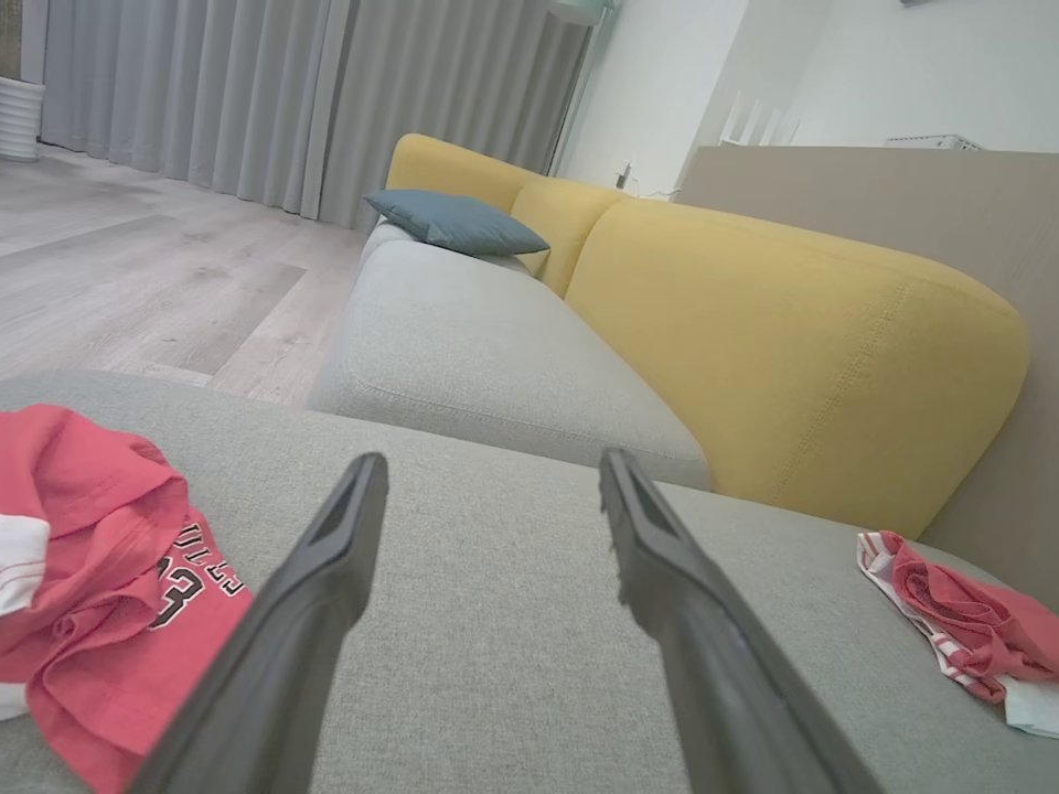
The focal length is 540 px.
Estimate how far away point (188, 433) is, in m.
0.38
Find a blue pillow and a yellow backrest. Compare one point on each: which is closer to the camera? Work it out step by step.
Blue pillow: pixel (452, 222), depth: about 167.0 cm
Yellow backrest: pixel (830, 354), depth: about 67.9 cm
Comparison: 67.9 < 167.0
Answer: yellow backrest
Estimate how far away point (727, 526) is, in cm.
48.0
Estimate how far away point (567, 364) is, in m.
0.84
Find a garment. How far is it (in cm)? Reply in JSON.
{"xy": [11, 582], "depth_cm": 17.9}
